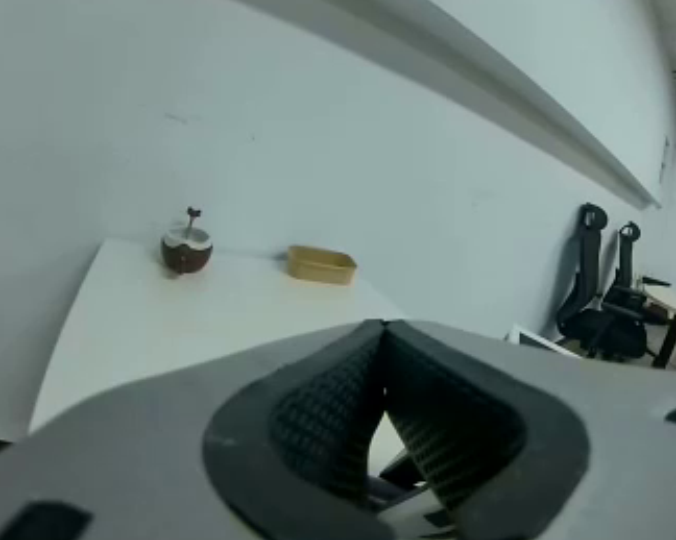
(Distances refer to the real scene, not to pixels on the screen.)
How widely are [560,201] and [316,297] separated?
159.0 centimetres

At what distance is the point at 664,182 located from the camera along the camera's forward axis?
8.618ft

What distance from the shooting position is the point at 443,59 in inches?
32.63

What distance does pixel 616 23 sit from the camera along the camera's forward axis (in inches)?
41.59

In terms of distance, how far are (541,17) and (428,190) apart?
2.738 feet

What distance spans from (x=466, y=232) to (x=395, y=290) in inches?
15.13

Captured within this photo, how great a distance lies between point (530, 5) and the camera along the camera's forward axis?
0.72 metres

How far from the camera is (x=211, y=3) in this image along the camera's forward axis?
52.3cm

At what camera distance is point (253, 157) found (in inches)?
28.50

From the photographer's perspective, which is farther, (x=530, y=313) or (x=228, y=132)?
(x=530, y=313)

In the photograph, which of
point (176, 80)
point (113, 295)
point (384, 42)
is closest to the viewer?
point (113, 295)

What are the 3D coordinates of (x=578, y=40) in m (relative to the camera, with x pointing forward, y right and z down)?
(0.923, 1.119, -0.992)

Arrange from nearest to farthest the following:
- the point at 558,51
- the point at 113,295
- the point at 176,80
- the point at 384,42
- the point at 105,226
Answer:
the point at 113,295
the point at 176,80
the point at 105,226
the point at 384,42
the point at 558,51

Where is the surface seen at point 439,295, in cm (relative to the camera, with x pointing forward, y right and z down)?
(126.7, 40.4, 11.3)

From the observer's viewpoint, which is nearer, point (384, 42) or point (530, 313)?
point (384, 42)

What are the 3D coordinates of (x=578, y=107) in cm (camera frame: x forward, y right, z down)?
(107.0, 113.2, -69.5)

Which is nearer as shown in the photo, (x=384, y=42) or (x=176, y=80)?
(x=176, y=80)

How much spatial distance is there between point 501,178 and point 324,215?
0.83 meters

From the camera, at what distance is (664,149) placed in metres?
2.28

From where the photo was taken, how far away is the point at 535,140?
1219 millimetres

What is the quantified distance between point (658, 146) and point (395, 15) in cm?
343.4

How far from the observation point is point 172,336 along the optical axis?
463mm

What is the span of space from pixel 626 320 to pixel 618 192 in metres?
1.11
